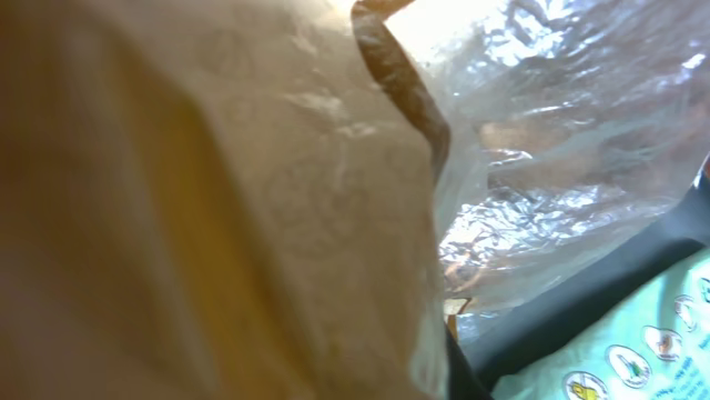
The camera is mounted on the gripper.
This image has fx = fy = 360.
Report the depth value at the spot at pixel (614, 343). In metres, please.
0.116 meters
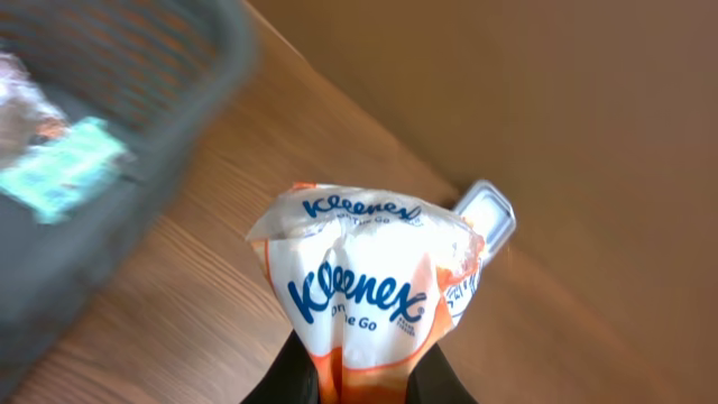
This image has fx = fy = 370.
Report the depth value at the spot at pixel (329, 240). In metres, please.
0.070 meters
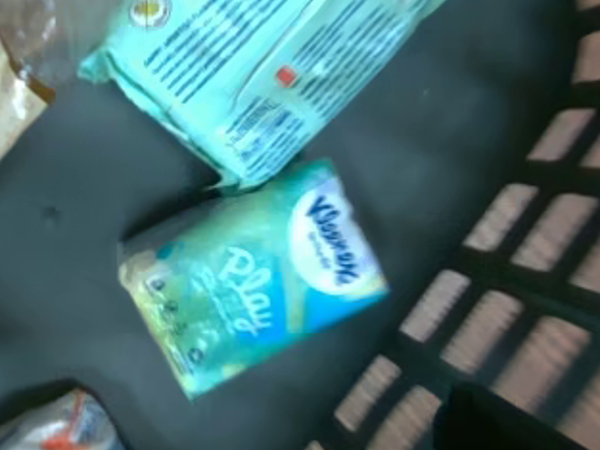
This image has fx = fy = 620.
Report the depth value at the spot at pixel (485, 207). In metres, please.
0.238 meters
